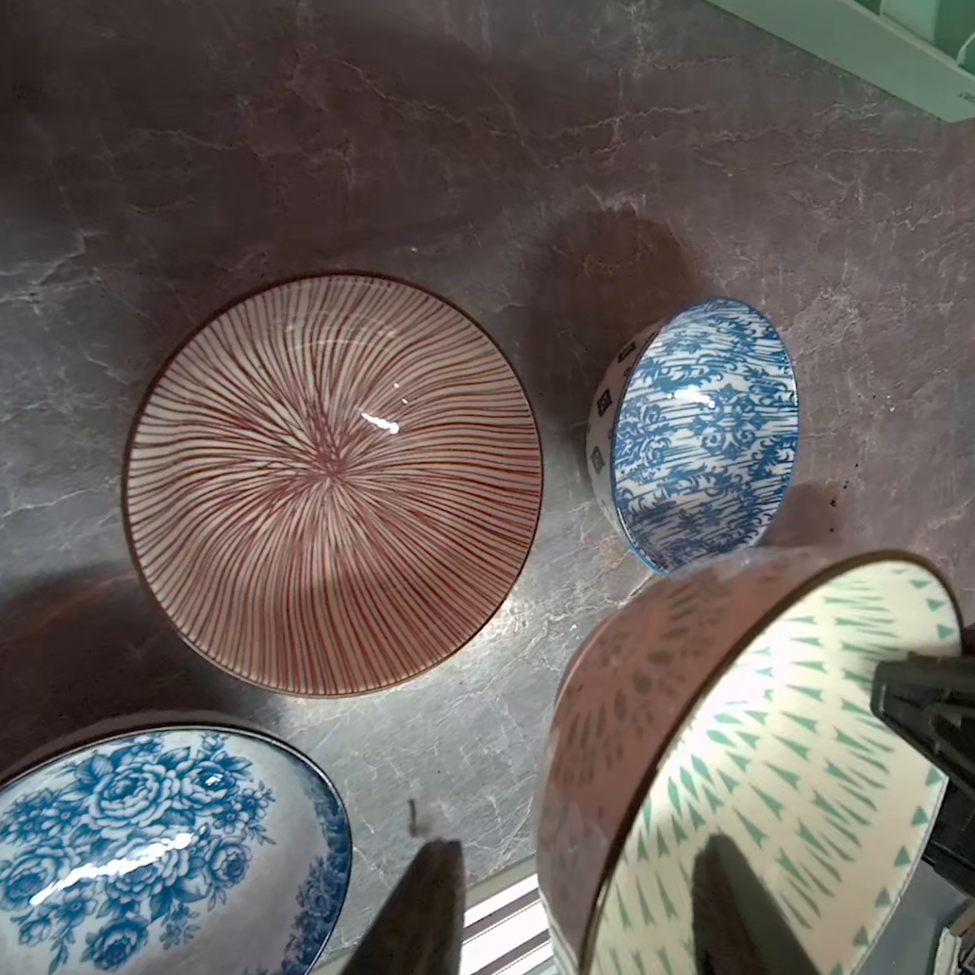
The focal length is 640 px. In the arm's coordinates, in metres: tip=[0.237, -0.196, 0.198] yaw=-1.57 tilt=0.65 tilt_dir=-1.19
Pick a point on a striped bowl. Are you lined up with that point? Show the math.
Striped bowl: pixel (332, 480)
Going straight down, the gripper lands at: (576, 868)
Offset right in the image ≈ 0.009 m (measured in the arm's xy plane; from this camera angle, the point appears left of the landing spot)
Offset up in the image ≈ 0.029 m
Image right, in the arm's axes = (cos(yaw), sin(yaw)) = (cos(-1.57), sin(-1.57)) = (0.001, -1.000)
Image up, in the arm's axes = (-sin(yaw), cos(yaw)) = (1.000, 0.001)
Move = offset right * image right + offset up * image up = 0.009 * (0.001, -1.000) + 0.029 * (1.000, 0.001) = (0.029, -0.009) m
Target = tip + move = (0.237, -0.196) + (0.029, -0.009) = (0.266, -0.205) m
Length of the move = sqrt(0.029^2 + (-0.009)^2) = 0.030 m
Lined up (within 0.02 m)? 0.030 >= 0.02, so no
